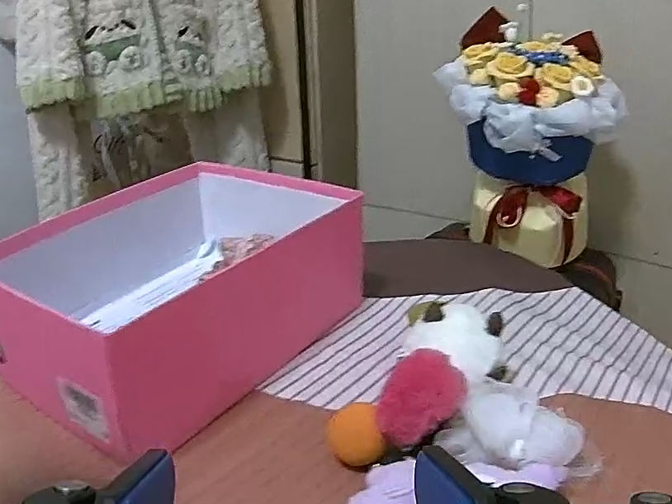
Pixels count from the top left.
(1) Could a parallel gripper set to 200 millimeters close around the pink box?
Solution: No
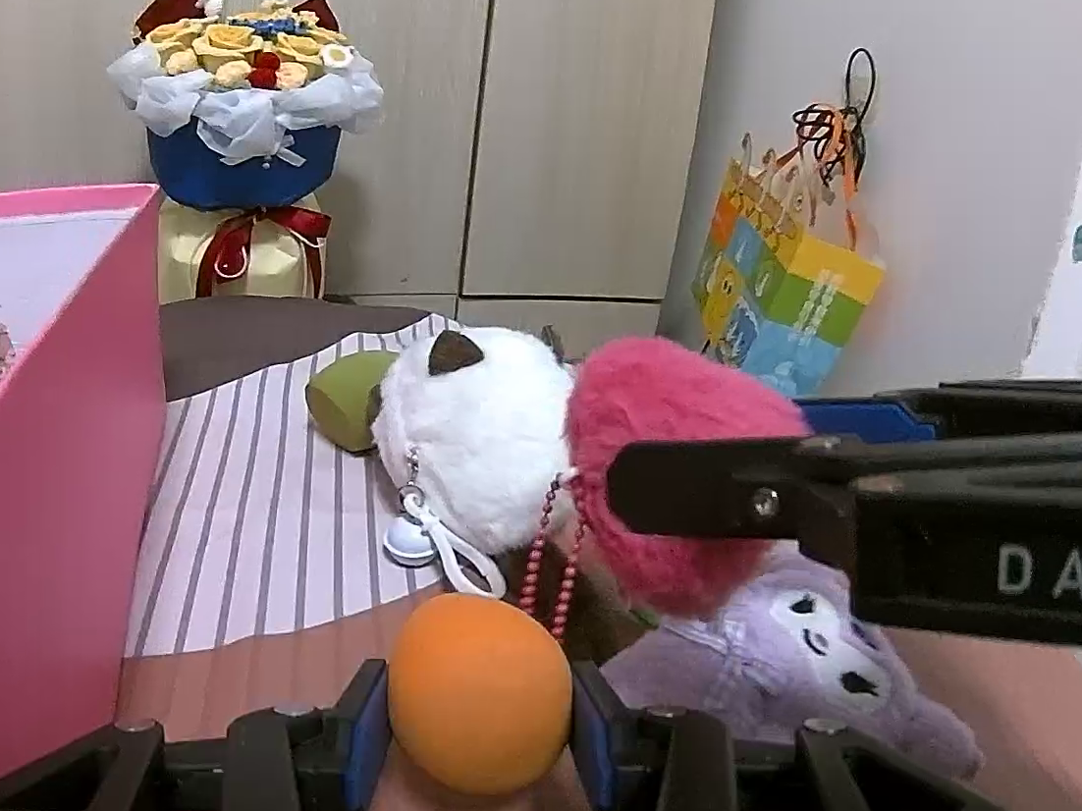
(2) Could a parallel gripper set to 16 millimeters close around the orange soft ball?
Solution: No
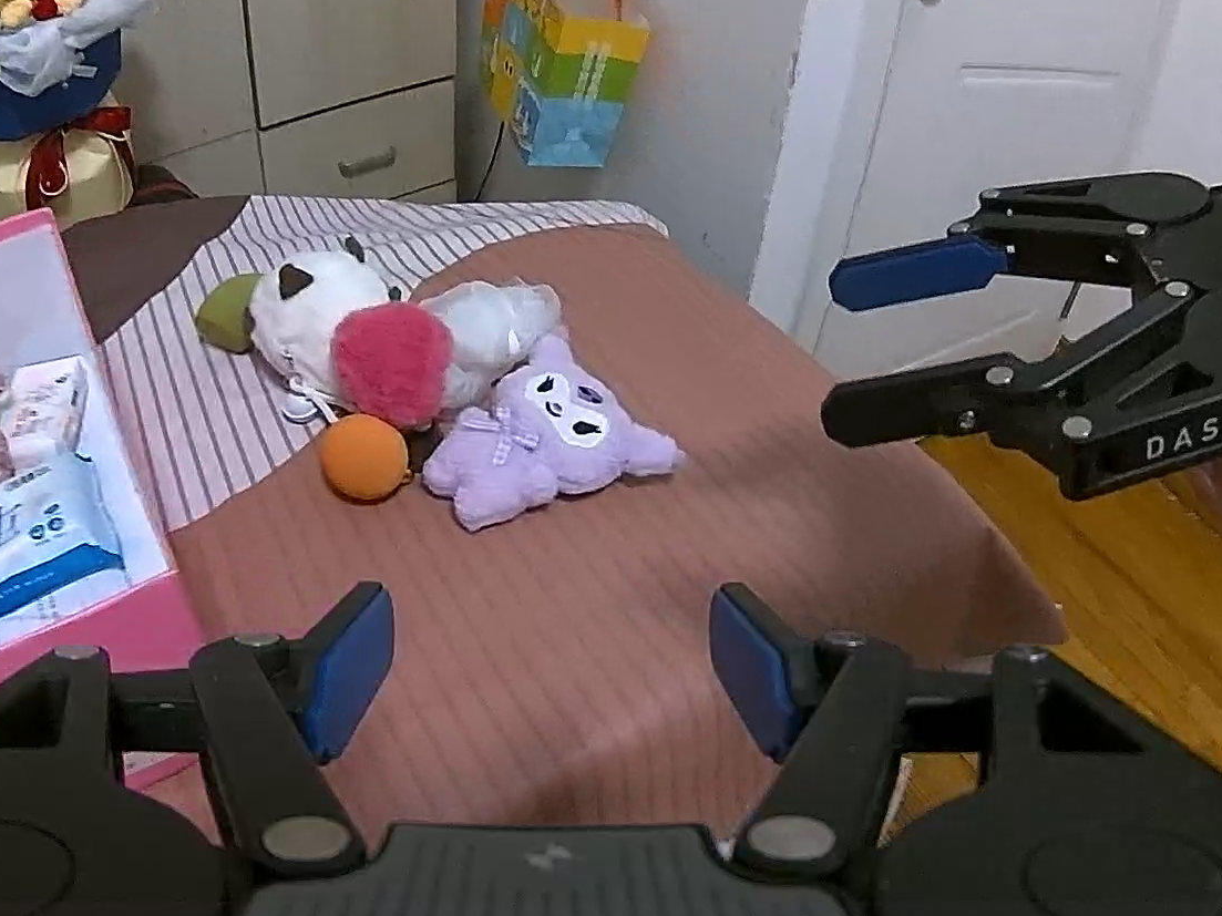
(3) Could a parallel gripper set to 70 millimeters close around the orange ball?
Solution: Yes
